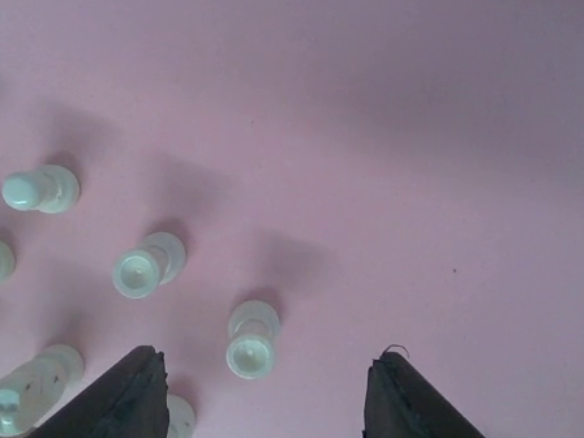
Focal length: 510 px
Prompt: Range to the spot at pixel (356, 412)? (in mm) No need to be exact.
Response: about 176 millimeters

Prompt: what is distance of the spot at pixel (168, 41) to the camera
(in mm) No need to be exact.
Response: about 162 millimeters

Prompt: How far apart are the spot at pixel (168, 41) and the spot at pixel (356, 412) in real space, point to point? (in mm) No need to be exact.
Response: about 138 millimeters

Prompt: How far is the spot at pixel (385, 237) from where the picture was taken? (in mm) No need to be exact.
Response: about 171 millimeters

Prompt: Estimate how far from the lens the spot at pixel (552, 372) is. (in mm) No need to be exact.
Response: about 177 millimeters

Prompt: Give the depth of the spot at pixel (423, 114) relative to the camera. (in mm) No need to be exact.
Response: about 167 millimeters

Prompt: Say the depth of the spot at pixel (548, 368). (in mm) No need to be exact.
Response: about 176 millimeters

